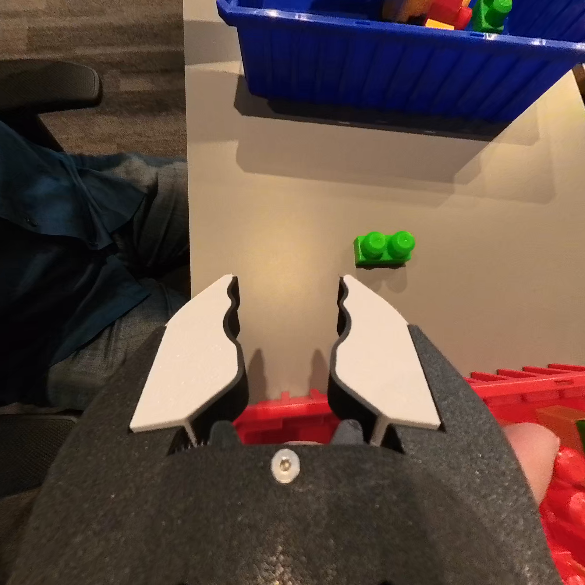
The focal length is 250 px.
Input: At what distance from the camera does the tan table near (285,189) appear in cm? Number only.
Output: 32.8
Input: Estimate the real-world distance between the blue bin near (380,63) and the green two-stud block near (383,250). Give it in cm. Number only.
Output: 22.2
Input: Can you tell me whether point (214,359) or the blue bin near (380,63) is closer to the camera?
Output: point (214,359)
